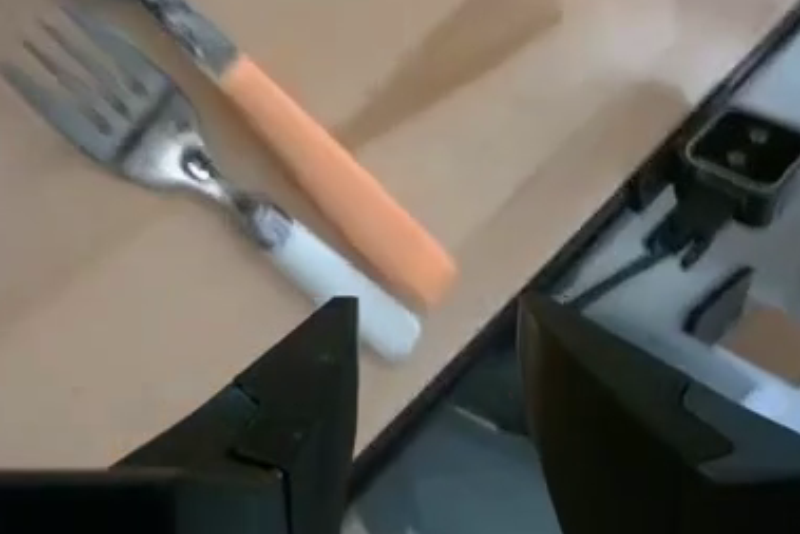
The side offset from the fingertips to the orange-handled fork at x=231, y=66 works out to 0.047 m to the left.
For the fingers to line up with the white-handled fork at x=178, y=172, the hand should shift 0.061 m to the left.
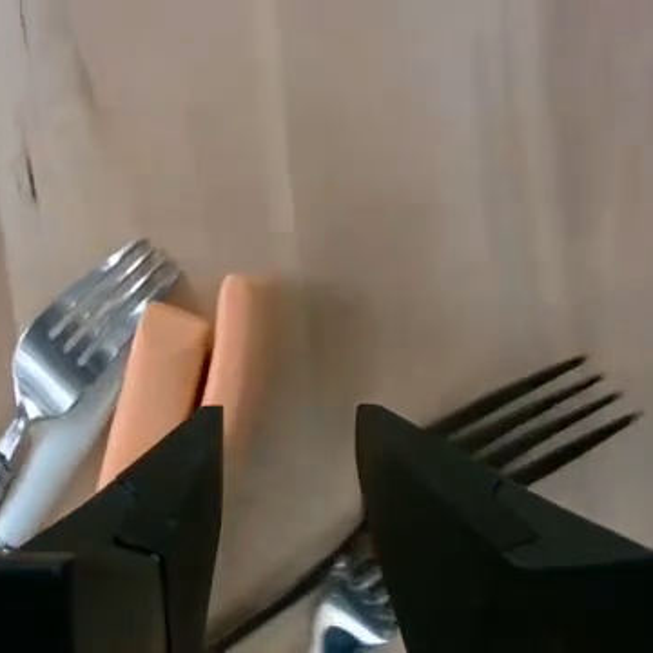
The side offset from the fingertips to the white-handled fork at x=53, y=370 works out to 0.062 m to the left.
For the fingers to line up with the dark fork at x=528, y=414, the hand should shift 0.060 m to the right.
